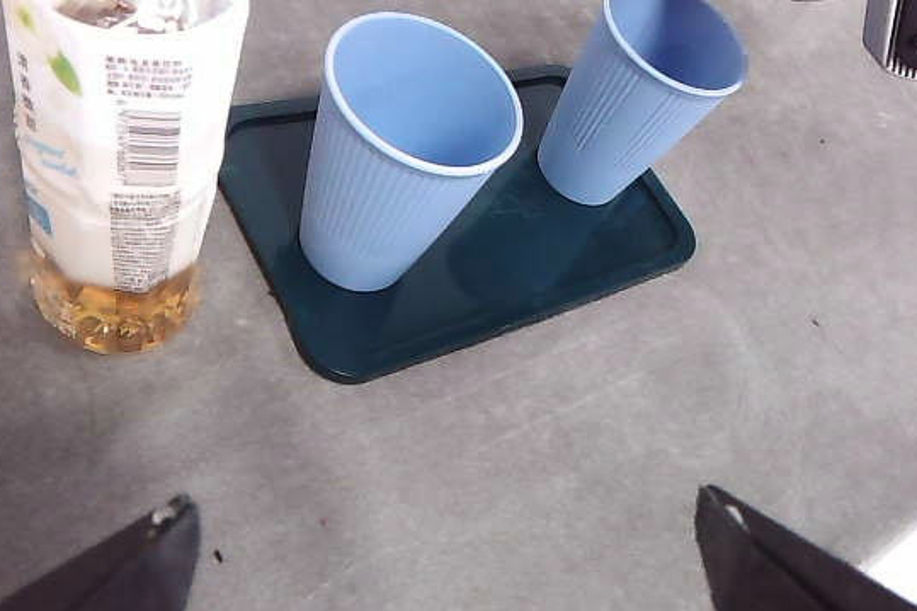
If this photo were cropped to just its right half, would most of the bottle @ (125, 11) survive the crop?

no

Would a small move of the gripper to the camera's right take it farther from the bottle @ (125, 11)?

yes

